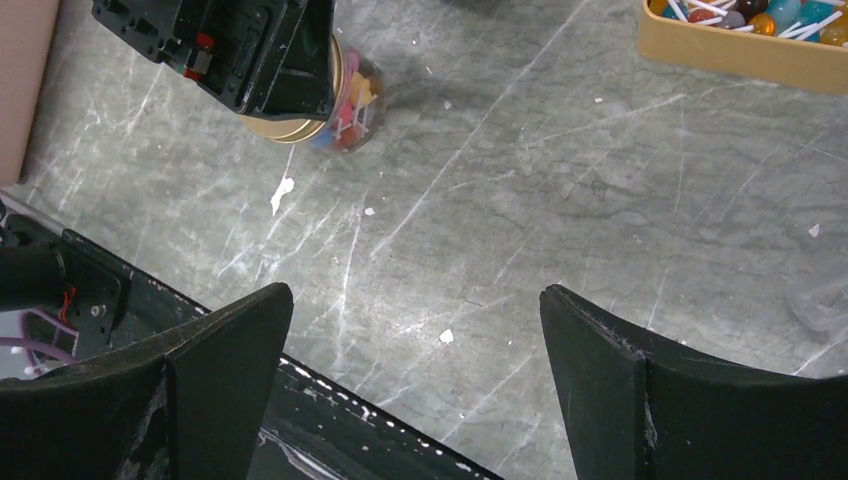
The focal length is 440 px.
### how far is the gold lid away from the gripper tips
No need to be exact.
17 centimeters in a straight line.

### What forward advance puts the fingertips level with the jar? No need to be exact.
Approximately 16 centimeters.

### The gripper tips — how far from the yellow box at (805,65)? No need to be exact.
Roughly 22 centimeters.

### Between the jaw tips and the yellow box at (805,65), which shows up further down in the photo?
The jaw tips are further down in the photo.

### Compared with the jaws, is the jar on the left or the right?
Left.

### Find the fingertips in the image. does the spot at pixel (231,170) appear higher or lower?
The spot at pixel (231,170) is higher in the image.

